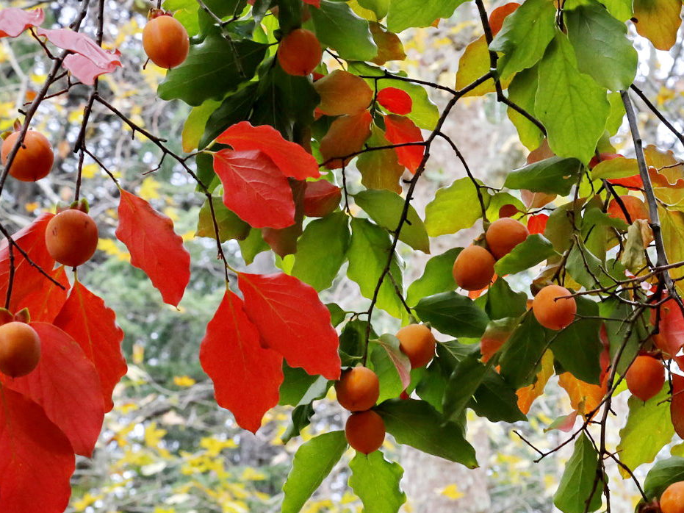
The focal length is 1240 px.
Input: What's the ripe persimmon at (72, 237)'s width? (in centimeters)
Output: 3.5 cm
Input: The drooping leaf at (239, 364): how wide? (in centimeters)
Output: 5.3 cm
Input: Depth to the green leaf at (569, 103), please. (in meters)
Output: 0.879 m
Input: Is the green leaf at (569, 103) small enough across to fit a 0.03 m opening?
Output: No
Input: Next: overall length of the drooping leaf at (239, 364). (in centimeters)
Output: 9.8 cm
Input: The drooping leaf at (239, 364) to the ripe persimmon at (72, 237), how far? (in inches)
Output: 6.6 in
